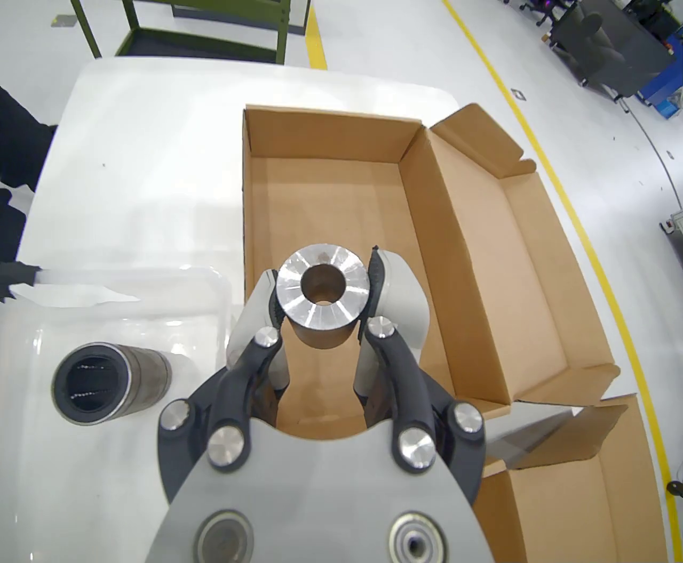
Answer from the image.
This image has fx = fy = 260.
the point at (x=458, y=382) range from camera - 25.7 centimeters
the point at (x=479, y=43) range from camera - 182.0 centimeters
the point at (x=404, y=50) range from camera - 153.8 centimeters
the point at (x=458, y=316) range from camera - 25.7 centimeters
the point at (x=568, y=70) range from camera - 206.6 centimeters
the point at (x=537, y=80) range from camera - 180.8 centimeters
